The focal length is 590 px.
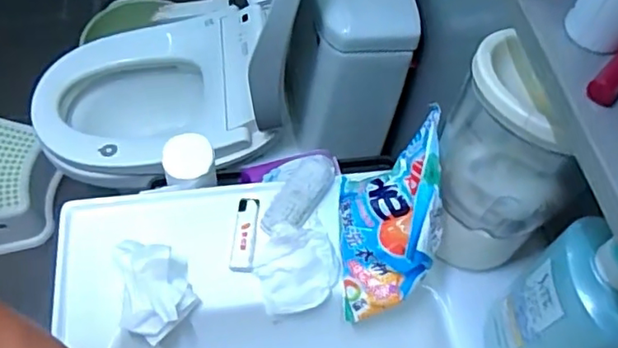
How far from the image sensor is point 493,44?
1.493ft

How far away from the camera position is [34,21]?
195.7cm

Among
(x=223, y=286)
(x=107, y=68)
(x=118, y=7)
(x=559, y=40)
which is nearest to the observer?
(x=559, y=40)

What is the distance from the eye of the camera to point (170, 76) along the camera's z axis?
129.8cm

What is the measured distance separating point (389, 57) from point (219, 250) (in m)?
0.47

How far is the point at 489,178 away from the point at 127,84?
0.97 m

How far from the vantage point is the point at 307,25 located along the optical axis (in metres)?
1.02

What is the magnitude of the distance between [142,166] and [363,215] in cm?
62.8

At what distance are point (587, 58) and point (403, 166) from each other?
0.812 ft

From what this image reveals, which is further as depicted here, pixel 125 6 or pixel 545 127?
pixel 125 6

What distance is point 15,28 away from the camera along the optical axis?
197.9cm

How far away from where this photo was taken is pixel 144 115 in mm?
1312

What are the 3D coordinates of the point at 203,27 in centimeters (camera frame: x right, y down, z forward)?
(-23.1, -31.9, 125.8)

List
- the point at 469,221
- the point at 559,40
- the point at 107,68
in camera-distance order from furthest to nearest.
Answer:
the point at 107,68 → the point at 469,221 → the point at 559,40

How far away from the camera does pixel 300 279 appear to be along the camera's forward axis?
58.9cm

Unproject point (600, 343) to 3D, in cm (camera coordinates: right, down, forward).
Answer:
(20.2, 11.7, 41.9)

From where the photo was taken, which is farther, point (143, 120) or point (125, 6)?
point (125, 6)

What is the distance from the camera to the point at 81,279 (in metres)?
0.61

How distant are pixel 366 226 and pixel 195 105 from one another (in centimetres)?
82.8

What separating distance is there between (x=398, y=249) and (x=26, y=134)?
1.20 meters

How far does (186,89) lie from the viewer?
1309mm

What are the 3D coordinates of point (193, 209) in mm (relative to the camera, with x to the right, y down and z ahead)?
(-123, 38, 626)
